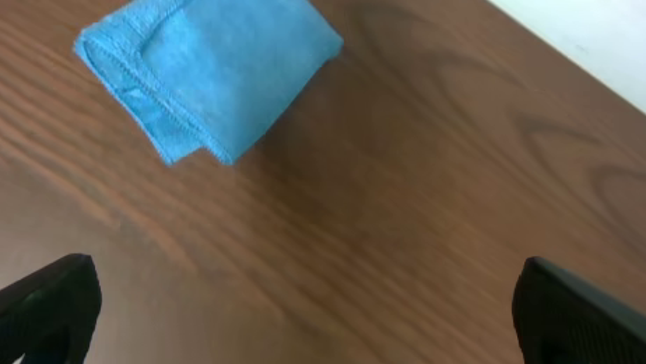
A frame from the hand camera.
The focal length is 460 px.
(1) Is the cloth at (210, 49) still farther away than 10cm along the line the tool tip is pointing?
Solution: Yep
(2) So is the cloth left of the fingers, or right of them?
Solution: left
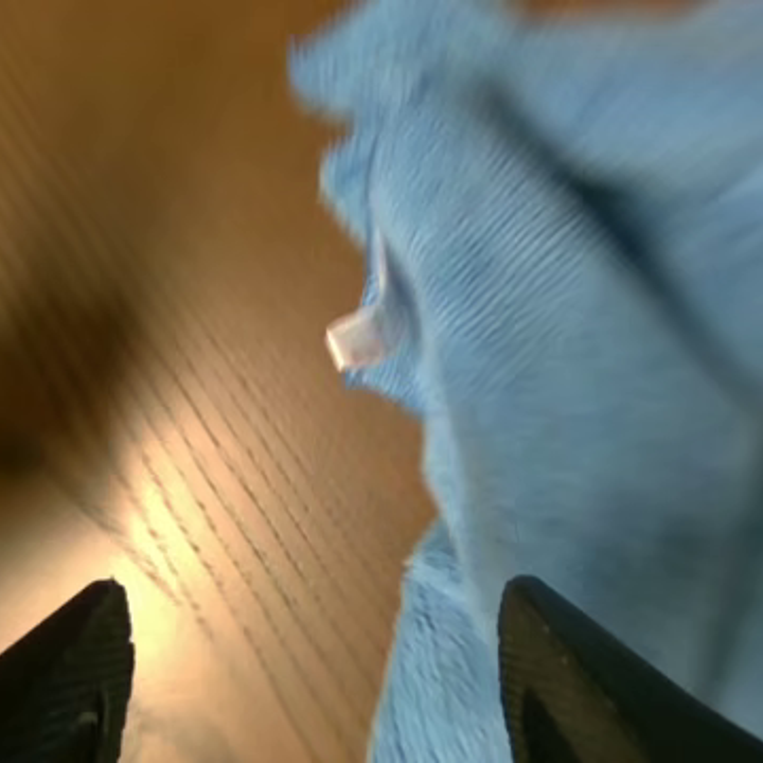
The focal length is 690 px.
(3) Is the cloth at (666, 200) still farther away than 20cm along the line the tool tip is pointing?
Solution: Nope
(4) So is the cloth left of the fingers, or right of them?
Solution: right
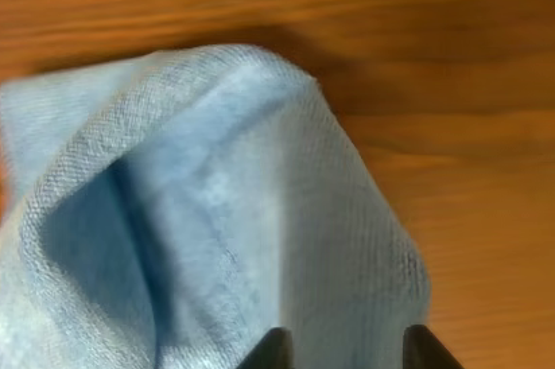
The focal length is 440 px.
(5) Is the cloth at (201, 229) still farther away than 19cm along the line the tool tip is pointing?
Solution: Nope
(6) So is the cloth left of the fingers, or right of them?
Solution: left
